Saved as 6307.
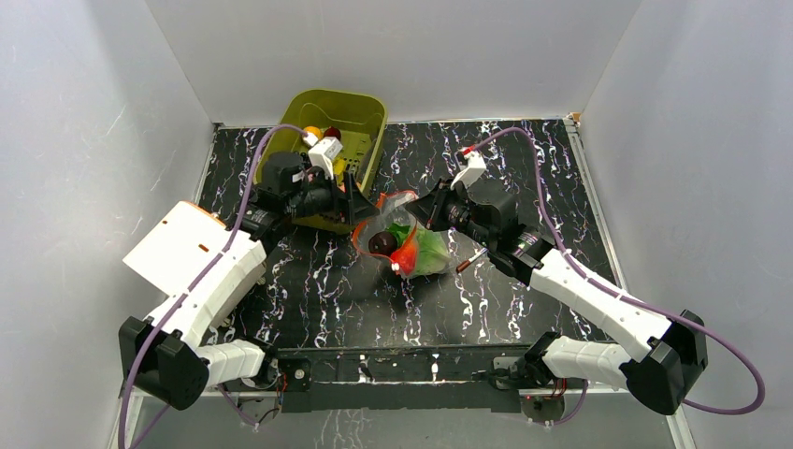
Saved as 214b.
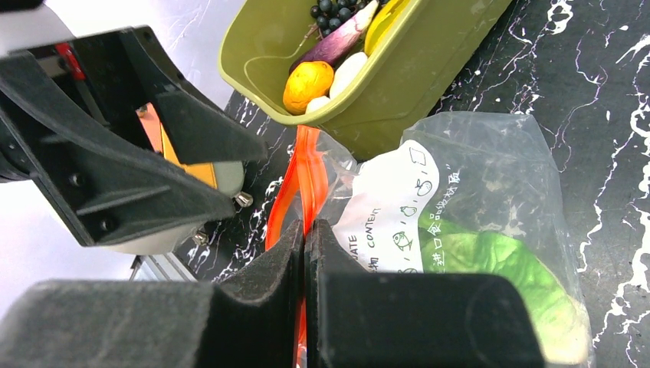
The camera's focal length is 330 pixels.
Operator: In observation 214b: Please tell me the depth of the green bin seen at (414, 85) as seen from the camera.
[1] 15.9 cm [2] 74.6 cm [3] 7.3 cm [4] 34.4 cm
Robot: 4
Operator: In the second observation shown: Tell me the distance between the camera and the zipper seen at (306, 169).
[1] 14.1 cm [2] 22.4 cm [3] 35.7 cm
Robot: 1
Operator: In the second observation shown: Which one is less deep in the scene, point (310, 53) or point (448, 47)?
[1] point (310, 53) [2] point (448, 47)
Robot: 2
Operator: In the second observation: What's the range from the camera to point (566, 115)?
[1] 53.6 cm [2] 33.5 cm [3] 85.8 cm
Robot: 2
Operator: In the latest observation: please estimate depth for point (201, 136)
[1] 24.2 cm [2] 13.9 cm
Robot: 1
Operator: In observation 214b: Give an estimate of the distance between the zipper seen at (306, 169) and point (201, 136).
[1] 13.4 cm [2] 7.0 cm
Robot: 1
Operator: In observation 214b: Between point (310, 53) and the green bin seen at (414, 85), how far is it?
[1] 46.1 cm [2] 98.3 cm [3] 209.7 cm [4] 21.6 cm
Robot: 4
